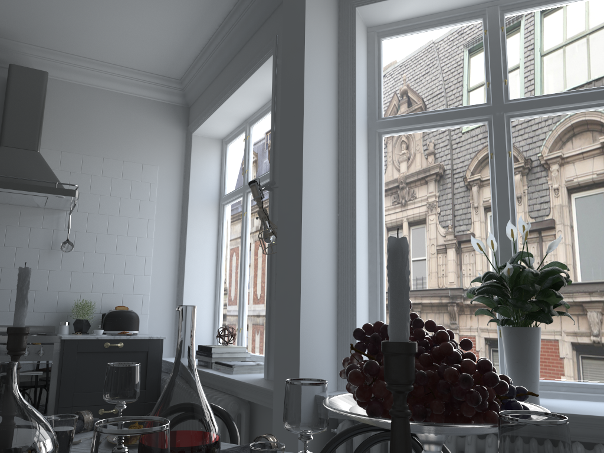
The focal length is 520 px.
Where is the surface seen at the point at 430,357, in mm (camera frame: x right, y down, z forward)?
(202, 205, 819)

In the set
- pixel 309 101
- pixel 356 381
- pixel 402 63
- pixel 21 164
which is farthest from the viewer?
pixel 21 164

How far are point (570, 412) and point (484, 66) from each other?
1754 millimetres

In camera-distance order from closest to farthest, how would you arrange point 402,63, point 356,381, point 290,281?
1. point 356,381
2. point 290,281
3. point 402,63

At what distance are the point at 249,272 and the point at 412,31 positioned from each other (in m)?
2.21

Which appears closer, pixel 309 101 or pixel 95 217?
pixel 309 101

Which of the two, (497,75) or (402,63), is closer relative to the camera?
(497,75)

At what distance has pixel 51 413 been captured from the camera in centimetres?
354

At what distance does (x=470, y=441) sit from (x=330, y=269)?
38.2 inches

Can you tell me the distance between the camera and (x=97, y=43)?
4239 mm

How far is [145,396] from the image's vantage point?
3841 millimetres

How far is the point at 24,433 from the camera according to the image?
86cm

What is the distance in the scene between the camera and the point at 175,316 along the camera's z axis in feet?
15.3

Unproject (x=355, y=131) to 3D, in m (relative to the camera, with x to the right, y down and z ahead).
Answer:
(0.28, -0.50, 2.76)

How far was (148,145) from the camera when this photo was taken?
4760 mm

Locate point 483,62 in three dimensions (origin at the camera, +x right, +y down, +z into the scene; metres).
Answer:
(0.98, -0.88, 2.81)

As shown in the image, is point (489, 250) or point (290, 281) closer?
point (290, 281)

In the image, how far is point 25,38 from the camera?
164 inches

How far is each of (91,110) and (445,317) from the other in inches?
138

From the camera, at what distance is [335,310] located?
2.58 m

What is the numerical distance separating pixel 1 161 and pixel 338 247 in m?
2.70

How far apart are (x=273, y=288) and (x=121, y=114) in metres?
2.59

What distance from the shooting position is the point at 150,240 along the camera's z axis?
15.2ft
